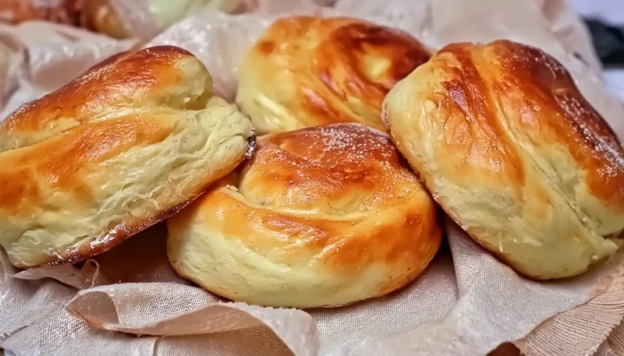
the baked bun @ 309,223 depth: 30.8 centimetres
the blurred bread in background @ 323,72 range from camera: 38.6 centimetres
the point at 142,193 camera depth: 30.1 centimetres
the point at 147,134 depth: 30.5 centimetres
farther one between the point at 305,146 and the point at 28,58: The point at 28,58
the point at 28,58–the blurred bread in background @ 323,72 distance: 15.0 centimetres
